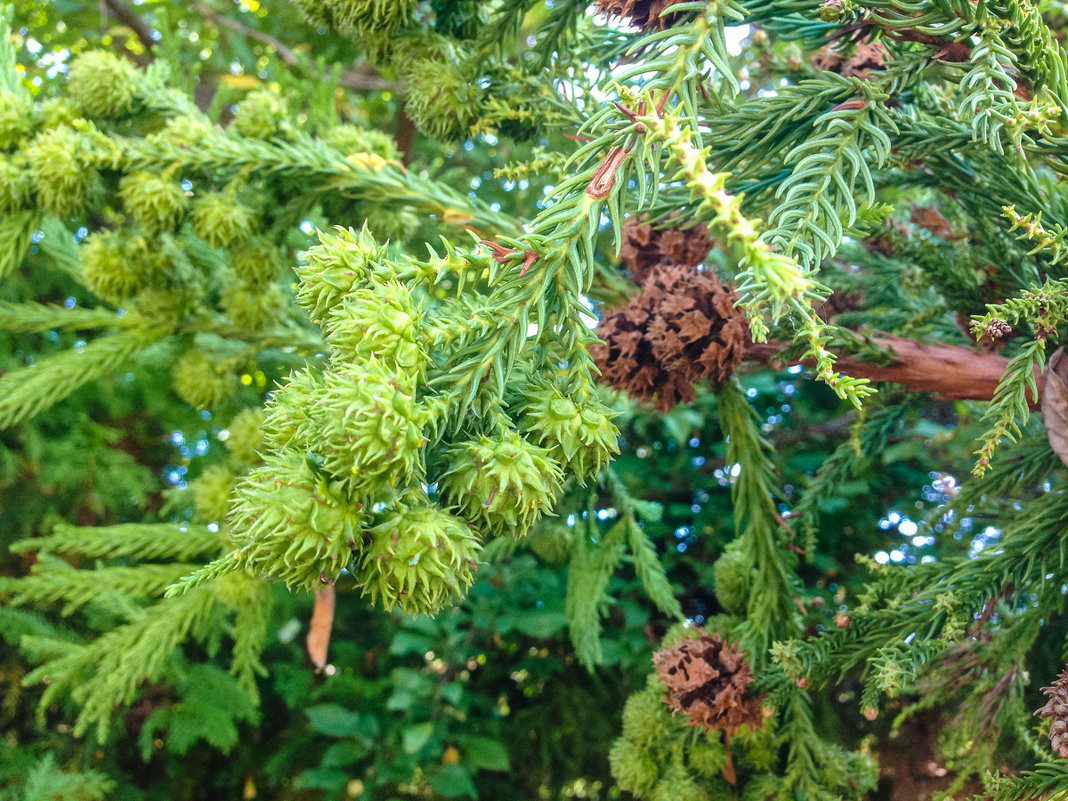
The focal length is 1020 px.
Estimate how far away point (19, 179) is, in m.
0.193
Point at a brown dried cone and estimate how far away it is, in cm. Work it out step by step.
Location: (672, 336)
Endpoints: (601, 378), (737, 298)
Span in the image = sqrt((737 - 601)^2 + (378 - 298)^2) = 158 px
Physical span ≈ 2.6 cm
Depth = focal length * physical span / span in the image = 1020 * 2.6 / 158 = 16.8 cm
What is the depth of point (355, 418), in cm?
11.1
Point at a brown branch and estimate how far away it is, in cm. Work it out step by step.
Location: (921, 368)
Endpoints: (745, 349), (1042, 381)
Span in the image = sqrt((1042 - 745)^2 + (381 - 349)^2) = 299 px
Physical span ≈ 5.2 cm
Depth = focal length * physical span / span in the image = 1020 * 5.2 / 299 = 17.7 cm
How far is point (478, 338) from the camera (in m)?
0.131
